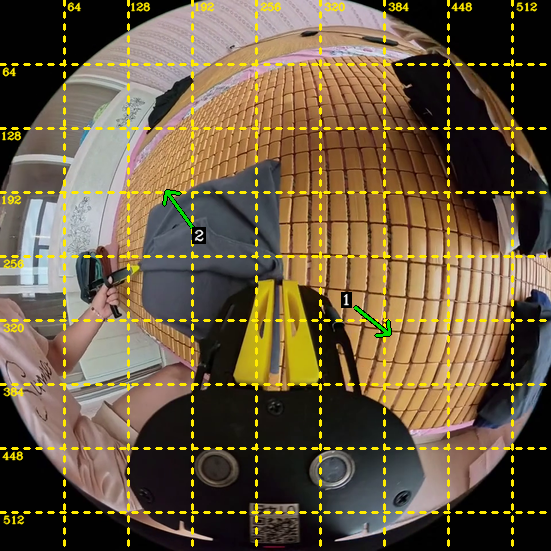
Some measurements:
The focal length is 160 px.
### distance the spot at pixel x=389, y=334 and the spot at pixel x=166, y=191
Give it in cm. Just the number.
63.0

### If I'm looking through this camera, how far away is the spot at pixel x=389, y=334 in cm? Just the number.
16.1

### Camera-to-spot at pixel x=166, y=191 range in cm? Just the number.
38.4

